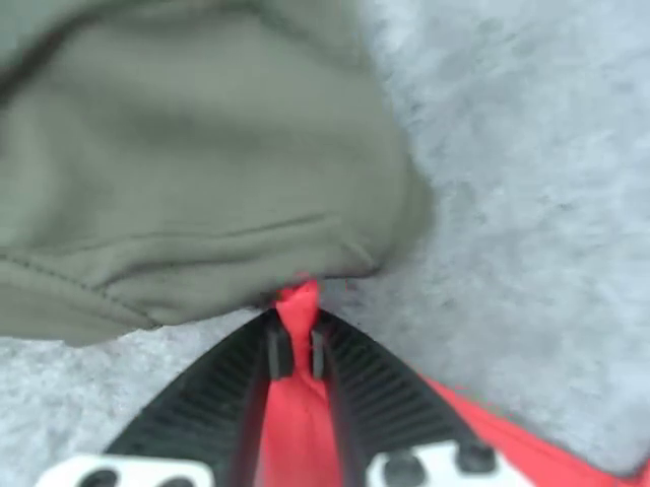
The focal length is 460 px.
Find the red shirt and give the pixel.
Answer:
(294, 407)

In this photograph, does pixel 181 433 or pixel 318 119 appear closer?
pixel 181 433

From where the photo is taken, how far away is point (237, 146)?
12.4 centimetres

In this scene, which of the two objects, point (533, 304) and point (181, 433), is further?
point (533, 304)

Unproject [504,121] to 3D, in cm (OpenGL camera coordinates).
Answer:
(6.1, 3.9, -15.0)

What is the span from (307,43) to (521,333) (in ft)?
0.394

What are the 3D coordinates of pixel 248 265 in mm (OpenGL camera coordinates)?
(-19, -7, -126)

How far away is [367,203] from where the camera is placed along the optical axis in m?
0.137

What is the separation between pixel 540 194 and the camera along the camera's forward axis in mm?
156

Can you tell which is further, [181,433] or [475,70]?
[475,70]

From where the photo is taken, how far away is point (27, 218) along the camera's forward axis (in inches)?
4.82

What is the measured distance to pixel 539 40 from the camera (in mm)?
146

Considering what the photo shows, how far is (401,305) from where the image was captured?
0.523ft

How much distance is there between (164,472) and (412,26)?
0.439 ft

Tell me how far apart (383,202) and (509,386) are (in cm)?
8.5

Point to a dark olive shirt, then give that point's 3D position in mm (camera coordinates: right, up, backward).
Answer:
(193, 163), at (-33, 21, -122)

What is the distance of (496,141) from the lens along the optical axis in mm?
151

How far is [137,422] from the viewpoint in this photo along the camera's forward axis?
0.285 ft

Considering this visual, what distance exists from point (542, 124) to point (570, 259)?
0.047m
